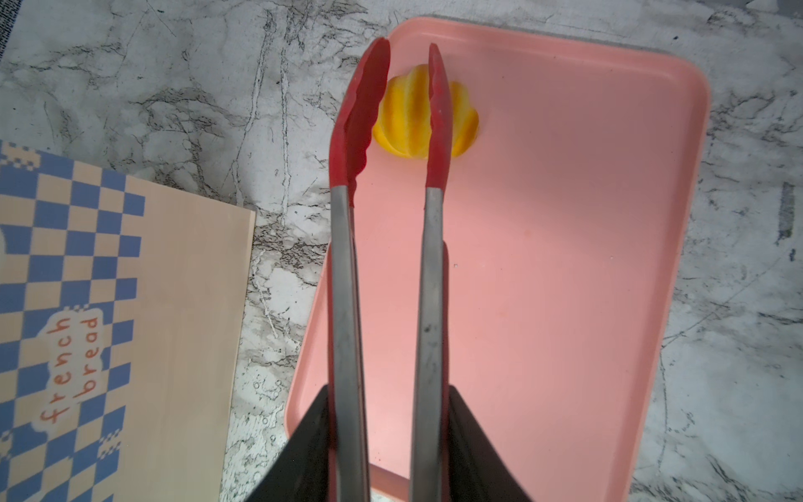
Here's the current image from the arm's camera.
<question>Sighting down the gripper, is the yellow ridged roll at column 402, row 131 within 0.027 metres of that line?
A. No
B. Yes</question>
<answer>A. No</answer>
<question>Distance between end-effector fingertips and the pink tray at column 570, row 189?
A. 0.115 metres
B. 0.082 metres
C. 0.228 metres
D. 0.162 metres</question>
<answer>C. 0.228 metres</answer>
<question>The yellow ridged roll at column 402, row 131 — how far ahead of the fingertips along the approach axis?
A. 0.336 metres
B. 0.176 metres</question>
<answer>B. 0.176 metres</answer>
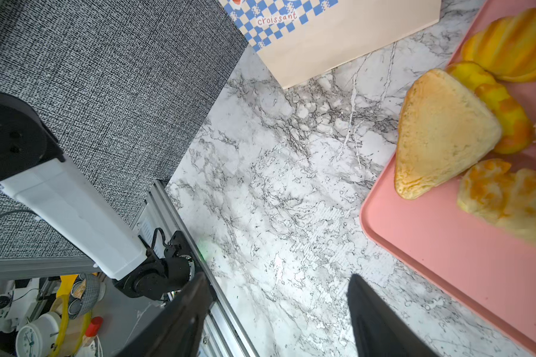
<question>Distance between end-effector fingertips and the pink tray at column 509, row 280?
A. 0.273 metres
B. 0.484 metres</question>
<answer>A. 0.273 metres</answer>
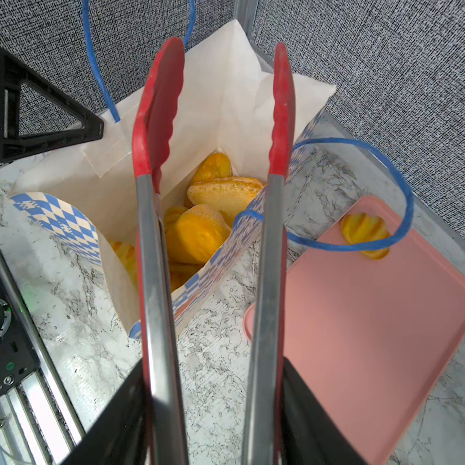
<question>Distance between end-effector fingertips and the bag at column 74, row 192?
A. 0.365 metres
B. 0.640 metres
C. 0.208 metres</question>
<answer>C. 0.208 metres</answer>
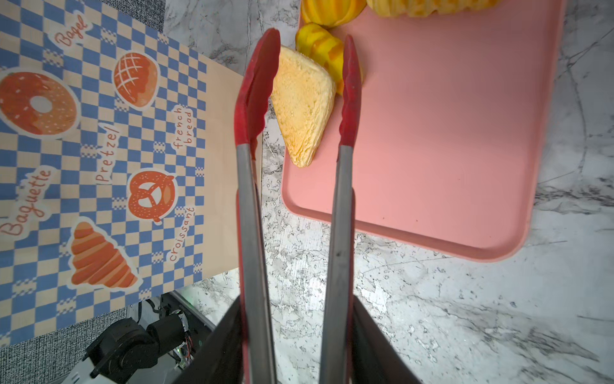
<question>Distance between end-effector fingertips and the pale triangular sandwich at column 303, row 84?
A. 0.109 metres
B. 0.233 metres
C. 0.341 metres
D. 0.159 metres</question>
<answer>B. 0.233 metres</answer>
